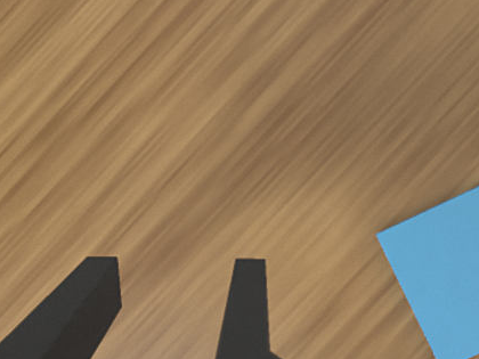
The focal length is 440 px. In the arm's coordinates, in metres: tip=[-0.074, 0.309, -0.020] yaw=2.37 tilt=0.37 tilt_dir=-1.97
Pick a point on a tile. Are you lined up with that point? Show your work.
Tile: at (477, 271)
Spot straight below the gripper: (223, 259)
Gap right in the picture ≈ 0.092 m
Gap up in the picture ≈ -0.001 m
Picture right, in the arm's axes = (cos(yaw), sin(yaw)) = (cos(2.37), sin(2.37)) = (-0.717, 0.697)
Picture up, in the arm's axes = (-sin(yaw), cos(yaw)) = (-0.697, -0.717)
Move = gap right × picture right + gap up × picture up = 0.092 × (-0.717, 0.697) + (-0.001) × (-0.697, -0.717) = (-0.065, 0.065) m
Goal = tip + move = (-0.074, 0.309) + (-0.065, 0.065) = (-0.139, 0.374) m
Length of the move = √((-0.065)² + 0.065²) = 0.092 m
Lined up (within 0.02 m)? 0.092 ≥ 0.02, so no
